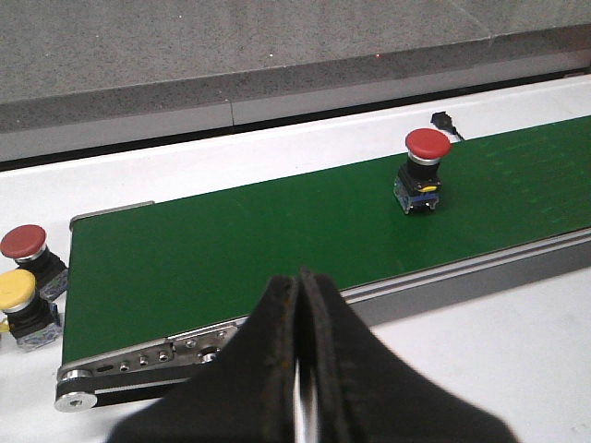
Scanning the photo from left to right, which object comes up first: the red button seen at (428, 143) or the yellow button seen at (17, 283)?
[A] the yellow button [B] the red button
Answer:
[A]
To line the red button seen at (428, 143) up horizontally with the yellow button seen at (17, 283) in the image, which way should it not slide, right or left?
[A] right [B] left
Answer:
[A]
